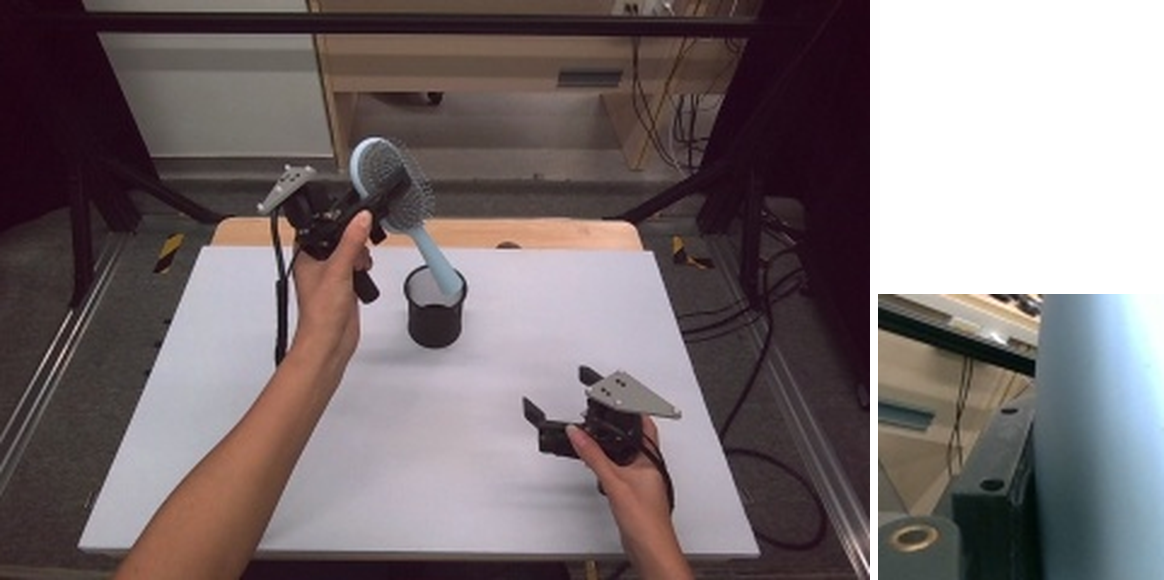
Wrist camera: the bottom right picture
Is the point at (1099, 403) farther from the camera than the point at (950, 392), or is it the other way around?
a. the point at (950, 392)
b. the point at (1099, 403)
a
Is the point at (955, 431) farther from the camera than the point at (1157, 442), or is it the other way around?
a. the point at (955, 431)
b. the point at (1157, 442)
a
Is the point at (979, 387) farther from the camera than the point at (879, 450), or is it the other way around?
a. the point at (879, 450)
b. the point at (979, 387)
a
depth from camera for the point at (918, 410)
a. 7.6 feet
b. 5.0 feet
b
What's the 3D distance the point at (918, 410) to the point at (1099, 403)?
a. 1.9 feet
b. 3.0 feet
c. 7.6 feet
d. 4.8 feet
d
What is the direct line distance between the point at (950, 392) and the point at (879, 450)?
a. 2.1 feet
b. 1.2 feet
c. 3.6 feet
a
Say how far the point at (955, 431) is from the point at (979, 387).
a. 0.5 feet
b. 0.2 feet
a
